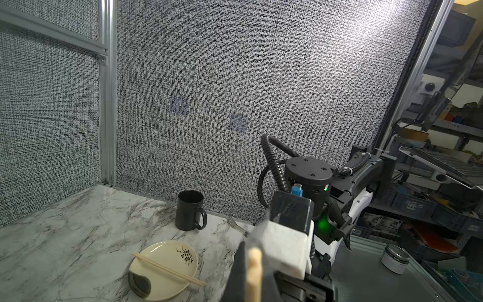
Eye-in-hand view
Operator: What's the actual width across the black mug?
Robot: 85 mm
